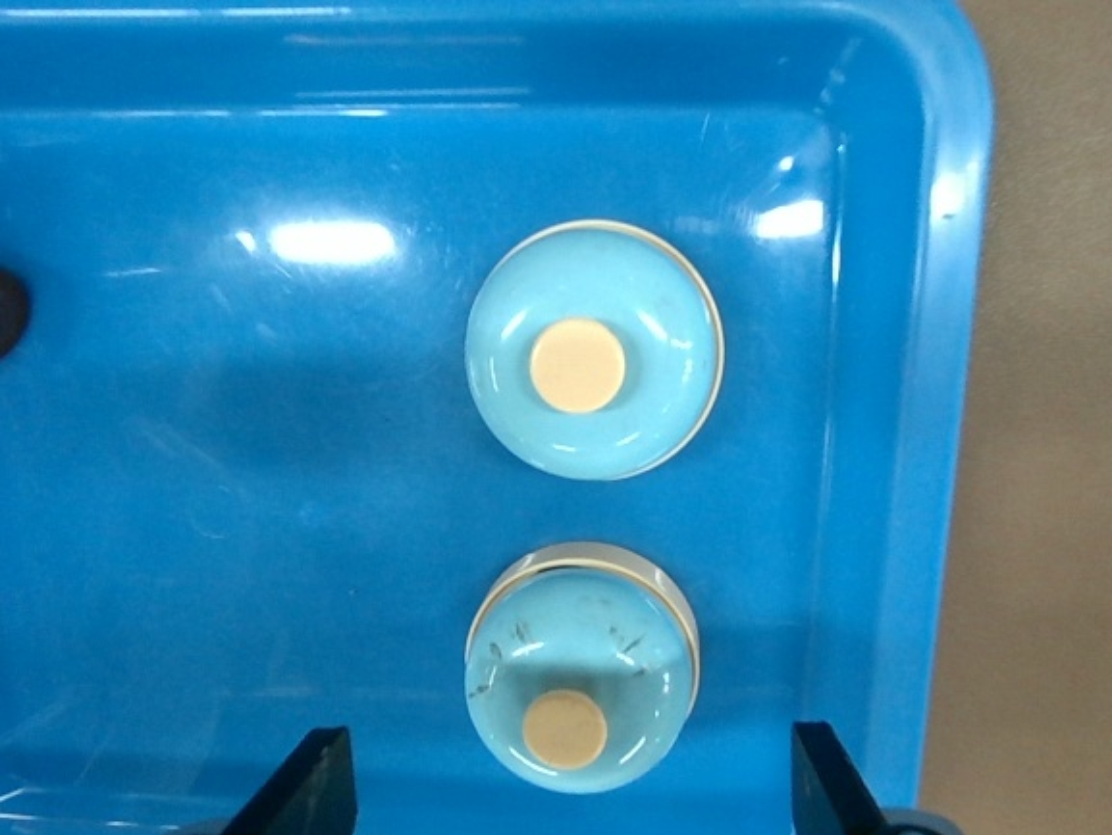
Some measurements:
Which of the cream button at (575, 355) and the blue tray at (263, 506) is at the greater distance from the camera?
The blue tray is further.
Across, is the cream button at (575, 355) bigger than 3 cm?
No.
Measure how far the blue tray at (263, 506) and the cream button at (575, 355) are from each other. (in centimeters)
11.5 cm or so.
